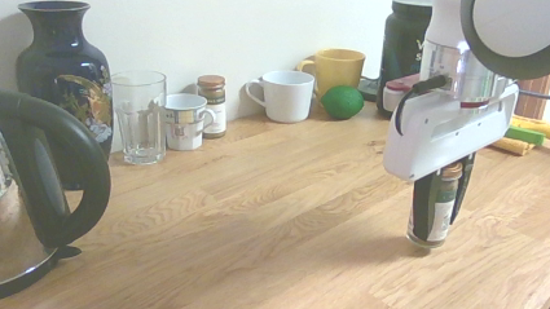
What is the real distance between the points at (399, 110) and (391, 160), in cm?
5.5
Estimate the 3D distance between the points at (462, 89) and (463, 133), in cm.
6.4
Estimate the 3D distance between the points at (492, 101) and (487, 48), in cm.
20.4
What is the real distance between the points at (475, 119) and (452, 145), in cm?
4.4
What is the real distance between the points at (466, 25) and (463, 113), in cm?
16.1
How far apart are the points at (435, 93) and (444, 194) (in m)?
0.162
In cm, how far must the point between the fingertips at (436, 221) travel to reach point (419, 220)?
3.1
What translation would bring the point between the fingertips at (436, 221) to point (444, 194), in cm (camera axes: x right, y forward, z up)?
1.1, 0.5, 3.3
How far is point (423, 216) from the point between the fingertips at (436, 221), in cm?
3.6
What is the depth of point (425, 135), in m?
0.491
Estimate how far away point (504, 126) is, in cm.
59.9
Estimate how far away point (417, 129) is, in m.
0.480
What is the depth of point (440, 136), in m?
0.512
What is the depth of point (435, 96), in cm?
49.8
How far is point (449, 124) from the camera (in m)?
0.520
